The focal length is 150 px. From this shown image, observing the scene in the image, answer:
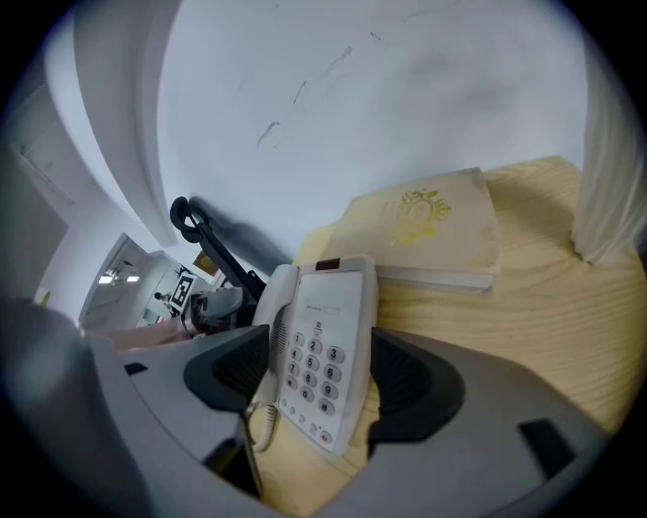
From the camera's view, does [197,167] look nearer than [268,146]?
No

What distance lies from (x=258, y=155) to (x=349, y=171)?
8.28 inches

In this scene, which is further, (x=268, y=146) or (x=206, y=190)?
(x=206, y=190)

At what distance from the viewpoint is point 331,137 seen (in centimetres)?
22.5

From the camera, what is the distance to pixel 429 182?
18.4 cm

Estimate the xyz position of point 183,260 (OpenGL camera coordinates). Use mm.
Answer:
(-1993, -75, -1746)

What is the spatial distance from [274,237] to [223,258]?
203 mm

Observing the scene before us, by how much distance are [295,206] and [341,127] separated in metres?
0.23

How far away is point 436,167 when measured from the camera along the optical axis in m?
0.20

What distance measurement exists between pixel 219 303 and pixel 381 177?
340mm

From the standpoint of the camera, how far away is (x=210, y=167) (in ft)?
1.20

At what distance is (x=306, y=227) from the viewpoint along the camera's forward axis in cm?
46.0

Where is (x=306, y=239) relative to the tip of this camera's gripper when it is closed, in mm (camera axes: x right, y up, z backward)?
(-40, 101, -346)

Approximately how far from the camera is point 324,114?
0.20 metres

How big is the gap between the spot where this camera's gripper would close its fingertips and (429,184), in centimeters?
23.5

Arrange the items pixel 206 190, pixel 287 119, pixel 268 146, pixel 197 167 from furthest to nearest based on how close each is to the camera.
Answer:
pixel 206 190 > pixel 197 167 > pixel 268 146 > pixel 287 119

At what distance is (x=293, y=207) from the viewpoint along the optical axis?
1.347ft

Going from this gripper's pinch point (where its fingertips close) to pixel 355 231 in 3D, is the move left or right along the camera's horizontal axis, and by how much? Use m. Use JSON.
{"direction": "right", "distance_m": 0.060}

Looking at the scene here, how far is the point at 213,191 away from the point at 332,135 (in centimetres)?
47.4

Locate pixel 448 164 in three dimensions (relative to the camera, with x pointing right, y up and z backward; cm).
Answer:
(20.7, 14.9, -18.6)

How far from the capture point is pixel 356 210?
265 millimetres

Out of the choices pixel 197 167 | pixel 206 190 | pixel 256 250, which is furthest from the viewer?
pixel 256 250

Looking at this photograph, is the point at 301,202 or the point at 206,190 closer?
the point at 301,202

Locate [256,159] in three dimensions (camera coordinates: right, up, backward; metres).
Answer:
(-0.156, 0.226, -0.309)

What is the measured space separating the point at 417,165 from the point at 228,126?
1.279 ft

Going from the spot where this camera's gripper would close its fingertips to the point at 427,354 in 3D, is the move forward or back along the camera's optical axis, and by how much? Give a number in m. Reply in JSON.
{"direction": "back", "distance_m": 0.059}

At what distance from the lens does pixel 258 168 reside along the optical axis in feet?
1.08
